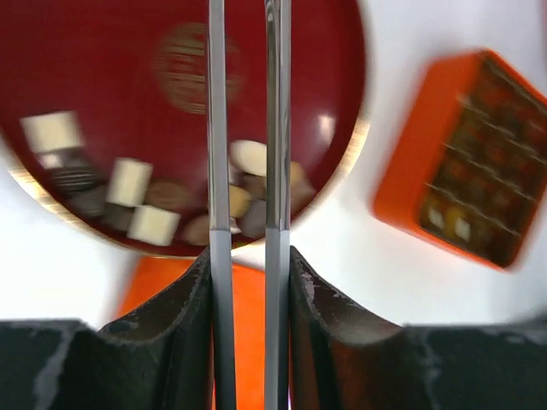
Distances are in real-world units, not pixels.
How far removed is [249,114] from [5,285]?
0.758ft

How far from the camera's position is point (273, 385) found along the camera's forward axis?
0.10 m

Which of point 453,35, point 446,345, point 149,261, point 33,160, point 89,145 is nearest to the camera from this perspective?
point 446,345

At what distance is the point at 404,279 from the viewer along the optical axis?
1.414 ft

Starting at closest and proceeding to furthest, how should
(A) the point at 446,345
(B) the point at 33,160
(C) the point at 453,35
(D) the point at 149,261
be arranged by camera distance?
(A) the point at 446,345
(B) the point at 33,160
(D) the point at 149,261
(C) the point at 453,35

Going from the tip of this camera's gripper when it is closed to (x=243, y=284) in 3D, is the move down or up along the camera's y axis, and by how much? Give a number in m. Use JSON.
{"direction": "down", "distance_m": 0.054}

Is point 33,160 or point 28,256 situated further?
point 28,256

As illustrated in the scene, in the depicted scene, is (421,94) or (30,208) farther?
(421,94)

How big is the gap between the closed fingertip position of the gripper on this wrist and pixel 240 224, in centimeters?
16.6

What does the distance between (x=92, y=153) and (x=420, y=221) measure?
0.981 feet

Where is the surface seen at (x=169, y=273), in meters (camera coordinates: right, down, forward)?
(-0.088, 0.059, 0.310)

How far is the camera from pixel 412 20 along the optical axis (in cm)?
37.4

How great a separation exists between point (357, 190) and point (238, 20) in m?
0.20

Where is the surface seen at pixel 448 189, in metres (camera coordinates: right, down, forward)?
(0.175, -0.016, 0.379)

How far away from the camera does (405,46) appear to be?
0.38 meters

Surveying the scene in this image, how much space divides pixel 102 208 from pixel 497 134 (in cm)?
39.1

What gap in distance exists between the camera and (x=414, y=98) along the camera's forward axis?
0.39m

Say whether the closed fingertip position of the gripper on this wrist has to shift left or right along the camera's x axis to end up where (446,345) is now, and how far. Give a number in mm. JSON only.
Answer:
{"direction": "right", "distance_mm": 25}

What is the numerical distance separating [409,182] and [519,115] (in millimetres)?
156

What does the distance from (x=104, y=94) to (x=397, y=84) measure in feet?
0.91

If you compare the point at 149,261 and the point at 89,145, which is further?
the point at 149,261

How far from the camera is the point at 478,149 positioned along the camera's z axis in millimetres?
390

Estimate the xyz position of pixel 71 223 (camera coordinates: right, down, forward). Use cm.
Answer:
(-14.0, 1.3, 24.8)

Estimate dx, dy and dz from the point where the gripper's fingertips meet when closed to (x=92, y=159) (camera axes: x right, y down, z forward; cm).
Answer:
(-12.6, -5.3, 11.9)

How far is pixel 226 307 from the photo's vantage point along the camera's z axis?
10.7cm

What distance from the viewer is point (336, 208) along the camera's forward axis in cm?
37.4

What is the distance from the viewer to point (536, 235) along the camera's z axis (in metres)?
0.52
